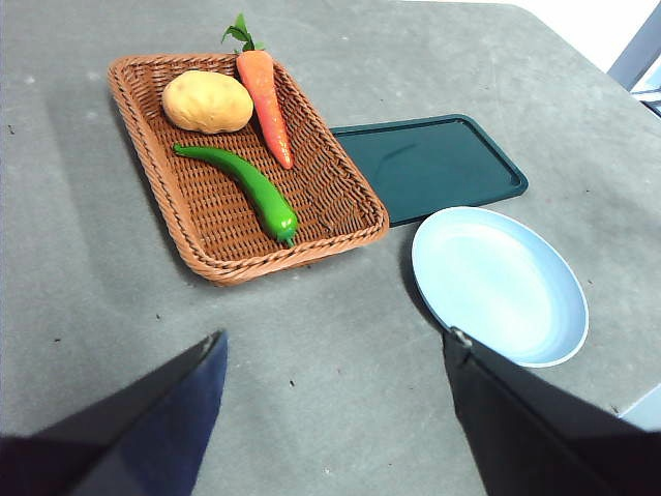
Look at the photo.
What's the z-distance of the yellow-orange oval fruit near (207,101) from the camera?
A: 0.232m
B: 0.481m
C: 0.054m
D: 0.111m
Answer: B: 0.481m
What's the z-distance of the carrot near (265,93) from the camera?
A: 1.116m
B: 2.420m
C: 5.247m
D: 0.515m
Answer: D: 0.515m
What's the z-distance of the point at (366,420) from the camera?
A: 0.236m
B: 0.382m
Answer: B: 0.382m
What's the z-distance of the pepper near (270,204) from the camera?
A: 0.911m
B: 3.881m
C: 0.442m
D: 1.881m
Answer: C: 0.442m
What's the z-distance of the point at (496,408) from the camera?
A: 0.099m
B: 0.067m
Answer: A: 0.099m
